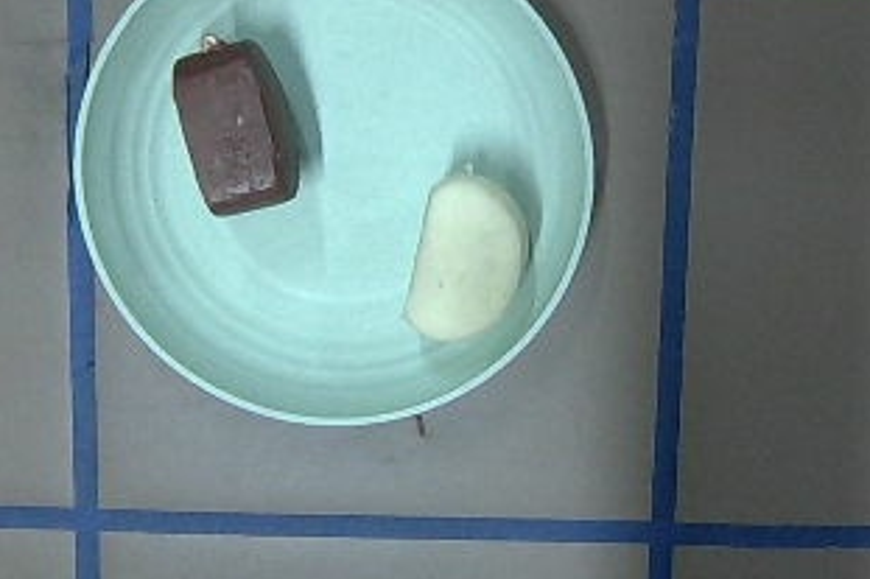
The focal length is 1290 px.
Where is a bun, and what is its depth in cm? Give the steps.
Location: (236, 124)
Edges: (215, 39), (254, 208)
Size in pixels = √((254 − 215)² + (208 − 39)²) = 173 px
Physical size ≈ 6.4 cm
Distance = focal length × physical size / size in pixels = 1290 × 6.4 / 173 = 47.7 cm
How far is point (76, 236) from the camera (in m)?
0.526
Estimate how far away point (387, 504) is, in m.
0.542
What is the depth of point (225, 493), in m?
0.541
